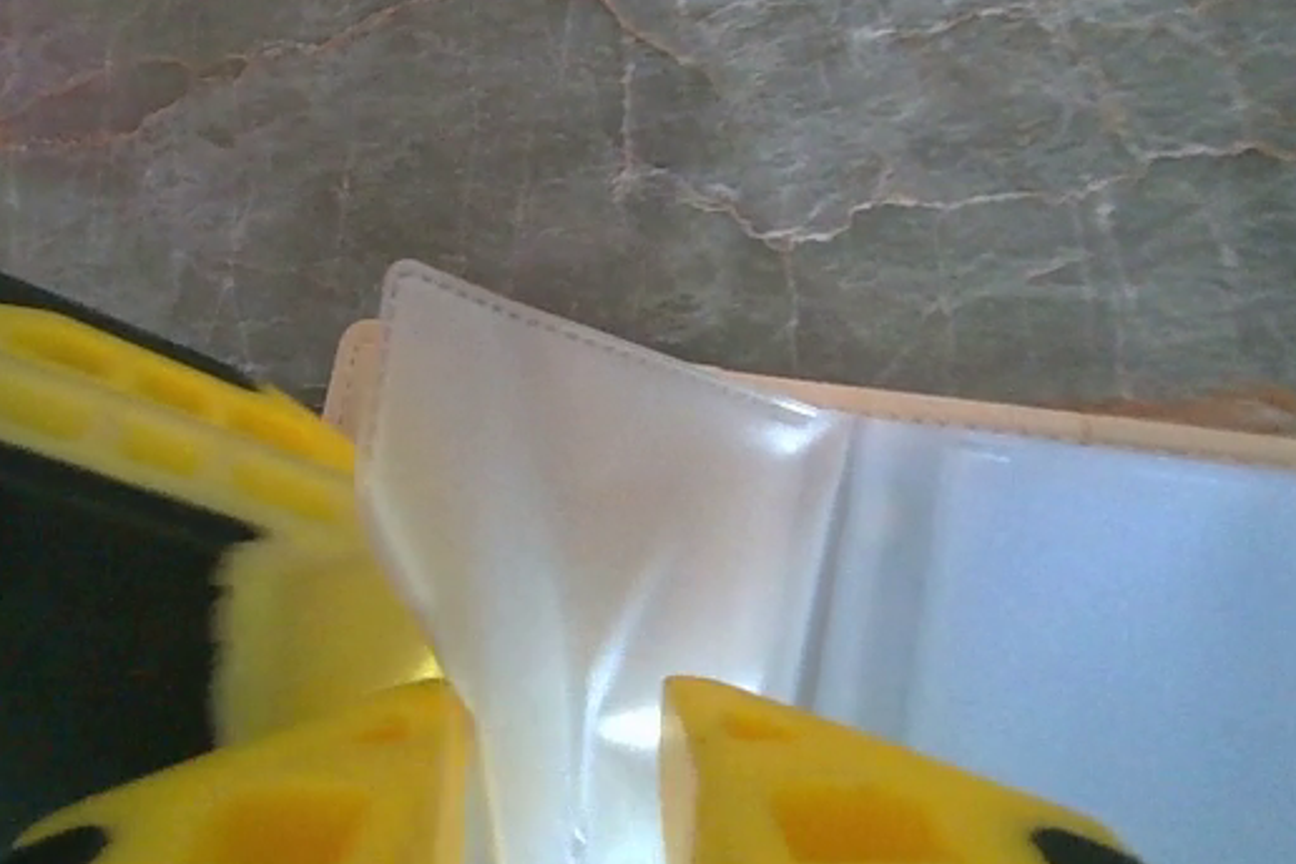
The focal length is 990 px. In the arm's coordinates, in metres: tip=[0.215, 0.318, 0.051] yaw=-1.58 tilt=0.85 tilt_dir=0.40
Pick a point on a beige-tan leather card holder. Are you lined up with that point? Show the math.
Beige-tan leather card holder: pixel (1108, 616)
Spot straight below the gripper: (664, 712)
Gap right in the image ≈ 0.050 m
Gap up in the image ≈ 0.010 m
Image right, in the arm's axes = (cos(yaw), sin(yaw)) = (cos(-1.58), sin(-1.58)) = (-0.009, -1.000)
Image up, in the arm's axes = (-sin(yaw), cos(yaw)) = (1.000, -0.009)
Move = gap right · image right + gap up · image up = 0.050 · (-0.009, -1.000) + 0.010 · (1.000, -0.009) = (0.010, -0.050) m
New position = tip + move = (0.215, 0.318) + (0.010, -0.050) = (0.225, 0.268) m
Length of the move = √(0.010² + (-0.050)²) = 0.051 m
Lined up (within 0.02 m)? 0.051 ≥ 0.02, so no
